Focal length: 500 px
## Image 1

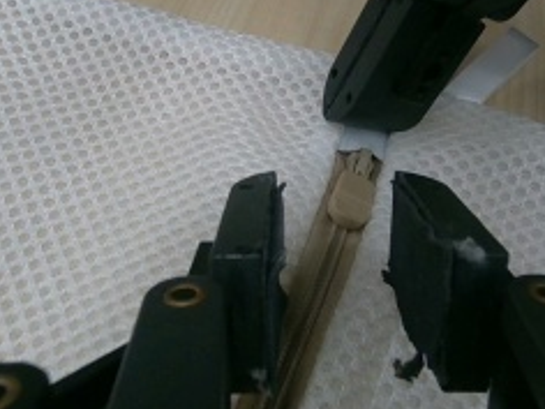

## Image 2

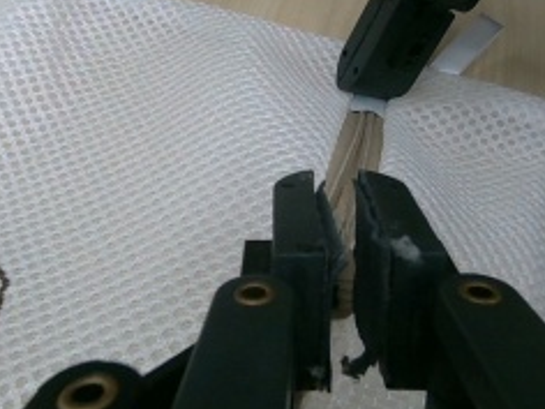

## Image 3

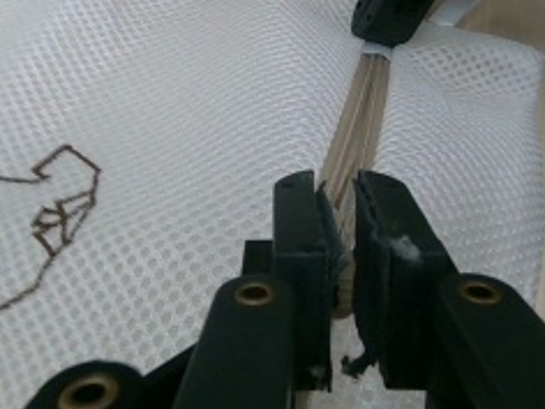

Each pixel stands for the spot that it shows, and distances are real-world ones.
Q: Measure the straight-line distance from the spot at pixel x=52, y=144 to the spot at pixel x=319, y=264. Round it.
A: 14 centimeters
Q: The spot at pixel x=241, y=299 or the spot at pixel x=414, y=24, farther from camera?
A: the spot at pixel x=414, y=24
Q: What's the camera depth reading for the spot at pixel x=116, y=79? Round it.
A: 20 centimeters
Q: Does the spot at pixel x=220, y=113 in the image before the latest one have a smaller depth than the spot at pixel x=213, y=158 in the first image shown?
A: no
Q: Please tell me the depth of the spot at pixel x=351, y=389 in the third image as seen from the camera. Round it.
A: 14 centimeters
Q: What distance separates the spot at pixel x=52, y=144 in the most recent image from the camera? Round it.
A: 19 centimeters
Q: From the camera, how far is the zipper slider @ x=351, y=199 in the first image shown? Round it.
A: 13 centimeters
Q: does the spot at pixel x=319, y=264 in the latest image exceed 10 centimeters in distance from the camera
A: no
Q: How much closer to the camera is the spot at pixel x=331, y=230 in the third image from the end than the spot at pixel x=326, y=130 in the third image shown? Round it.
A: 7 centimeters
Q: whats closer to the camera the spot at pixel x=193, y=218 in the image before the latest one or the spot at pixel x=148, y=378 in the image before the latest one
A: the spot at pixel x=148, y=378 in the image before the latest one
